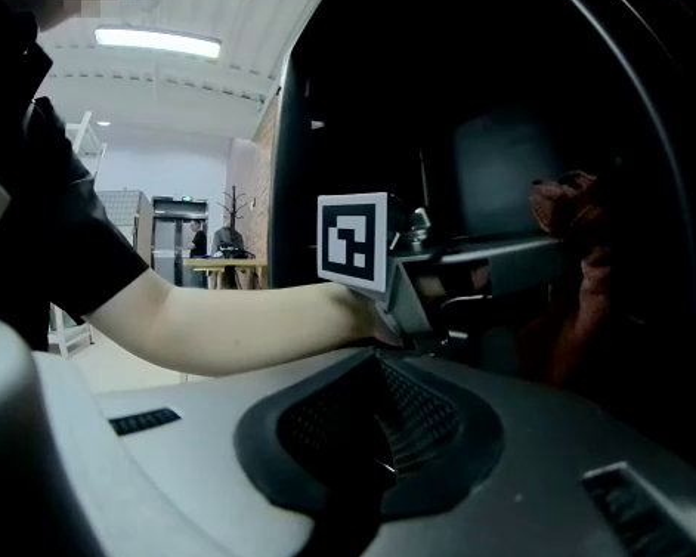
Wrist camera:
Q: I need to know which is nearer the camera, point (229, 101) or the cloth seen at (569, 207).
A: That would be the cloth seen at (569, 207).
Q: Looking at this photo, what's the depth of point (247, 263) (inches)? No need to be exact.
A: It's roughly 60 inches from the lens.
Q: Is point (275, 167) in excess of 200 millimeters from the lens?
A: Yes
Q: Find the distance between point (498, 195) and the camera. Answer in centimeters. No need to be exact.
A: Point (498, 195) sits about 31 centimeters away.
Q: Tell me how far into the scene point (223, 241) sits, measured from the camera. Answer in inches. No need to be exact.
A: 91 inches, roughly.
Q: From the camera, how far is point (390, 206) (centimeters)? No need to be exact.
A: 13 centimeters, roughly.
